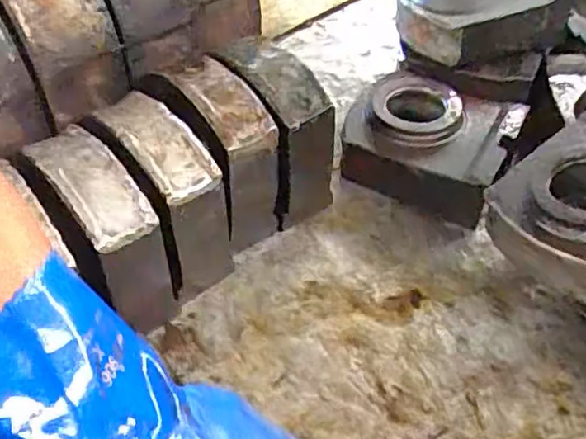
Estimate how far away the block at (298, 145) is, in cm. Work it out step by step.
Endpoints: (250, 37), (321, 211)
Physical size ≈ 20.8 cm
Size in pixels = sqrt((321 - 250)^2 + (211 - 37)^2) = 188 px
Focal length ≈ 640 px
Depth = focal length * physical size / size in pixels = 640 * 20.8 / 188 = 70.8 cm
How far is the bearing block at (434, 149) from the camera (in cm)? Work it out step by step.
Endpoints: (349, 109), (500, 169)
Physical size ≈ 18.9 cm
Size in pixels = sqrt((500 - 349)^2 + (169 - 109)^2) = 162 px
Depth = focal length * physical size / size in pixels = 640 * 18.9 / 162 = 74.7 cm
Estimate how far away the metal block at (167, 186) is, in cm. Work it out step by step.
Endpoints: (123, 98), (224, 277)
Physical size ≈ 20.6 cm
Size in pixels = sqrt((224 - 123)^2 + (277 - 98)^2) = 206 px
Depth = focal length * physical size / size in pixels = 640 * 20.6 / 206 = 64.0 cm
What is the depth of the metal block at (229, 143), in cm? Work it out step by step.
Endpoints: (183, 66), (277, 230)
Physical size ≈ 20.2 cm
Size in pixels = sqrt((277 - 183)^2 + (230 - 66)^2) = 189 px
Depth = focal length * physical size / size in pixels = 640 * 20.2 / 189 = 68.4 cm
